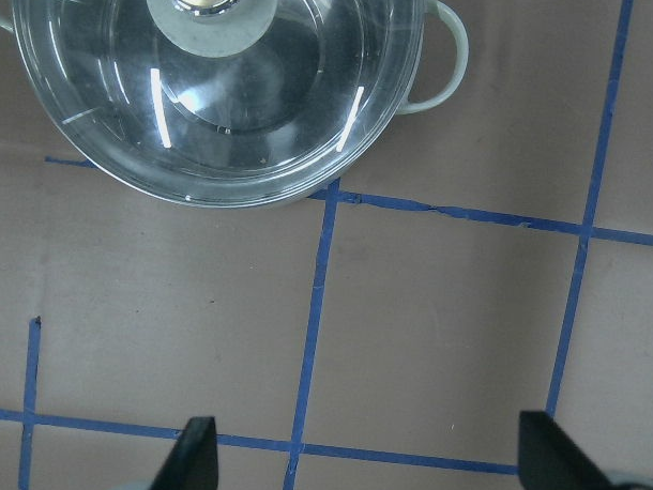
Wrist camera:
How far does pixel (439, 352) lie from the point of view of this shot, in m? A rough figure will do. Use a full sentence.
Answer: In this image, the depth of pixel (439, 352) is roughly 0.46 meters.
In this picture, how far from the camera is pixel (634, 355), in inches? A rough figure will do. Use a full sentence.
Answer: From where the picture was taken, pixel (634, 355) is about 19 inches away.
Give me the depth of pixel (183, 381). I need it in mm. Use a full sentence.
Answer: From where the picture was taken, pixel (183, 381) is about 455 millimeters away.
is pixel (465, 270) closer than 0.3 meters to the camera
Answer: No
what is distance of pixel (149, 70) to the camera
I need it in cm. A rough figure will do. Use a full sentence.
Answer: The range from the camera to pixel (149, 70) is 38 centimeters.
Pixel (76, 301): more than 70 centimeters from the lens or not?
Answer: No
